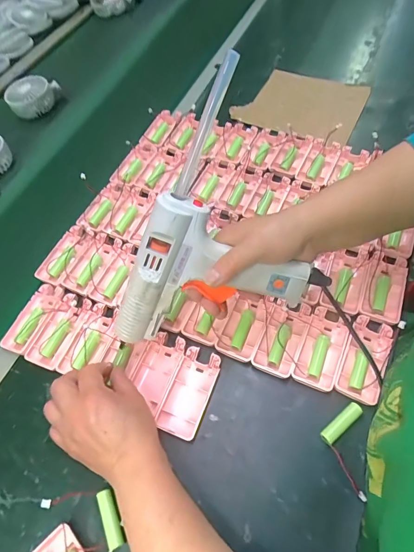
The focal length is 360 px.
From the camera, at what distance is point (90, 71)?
1237 mm

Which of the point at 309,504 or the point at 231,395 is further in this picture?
the point at 231,395

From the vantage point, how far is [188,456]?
378 mm

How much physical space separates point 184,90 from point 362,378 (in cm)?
135.1

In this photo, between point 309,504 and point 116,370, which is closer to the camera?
point 309,504

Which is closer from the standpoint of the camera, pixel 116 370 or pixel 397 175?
pixel 397 175

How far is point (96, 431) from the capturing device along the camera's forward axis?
331 millimetres

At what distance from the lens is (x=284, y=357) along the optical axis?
41.1cm

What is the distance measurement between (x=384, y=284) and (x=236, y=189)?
24.9 cm

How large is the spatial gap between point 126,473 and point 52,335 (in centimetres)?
20.1

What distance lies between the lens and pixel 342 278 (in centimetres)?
45.8

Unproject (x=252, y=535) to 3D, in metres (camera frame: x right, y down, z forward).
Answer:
(0.042, 0.241, 0.338)

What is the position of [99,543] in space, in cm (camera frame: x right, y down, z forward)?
(-10.1, 25.1, 34.2)

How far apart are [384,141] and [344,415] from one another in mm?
482

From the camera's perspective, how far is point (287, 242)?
32.5 centimetres

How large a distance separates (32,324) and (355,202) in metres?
0.40

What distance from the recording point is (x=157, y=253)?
0.34 meters

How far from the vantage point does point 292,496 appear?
351mm

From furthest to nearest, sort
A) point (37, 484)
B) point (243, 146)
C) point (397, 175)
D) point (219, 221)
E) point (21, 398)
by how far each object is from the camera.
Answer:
point (243, 146), point (219, 221), point (21, 398), point (37, 484), point (397, 175)

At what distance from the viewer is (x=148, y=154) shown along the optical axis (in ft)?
2.07

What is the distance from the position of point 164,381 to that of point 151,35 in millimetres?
1241

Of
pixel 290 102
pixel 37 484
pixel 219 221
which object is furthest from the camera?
pixel 290 102

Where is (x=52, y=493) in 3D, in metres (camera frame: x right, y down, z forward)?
(-0.156, 0.220, 0.368)
